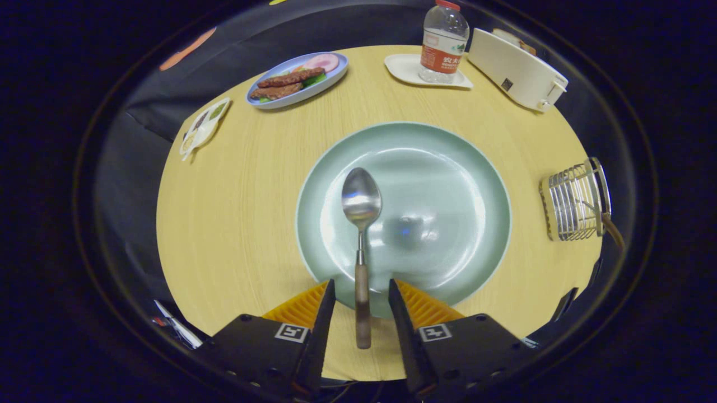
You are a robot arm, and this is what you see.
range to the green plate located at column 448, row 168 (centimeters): 17
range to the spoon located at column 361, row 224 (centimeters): 17
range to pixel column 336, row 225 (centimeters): 17
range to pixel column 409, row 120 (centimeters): 20
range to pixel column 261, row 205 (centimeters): 20
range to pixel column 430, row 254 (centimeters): 16
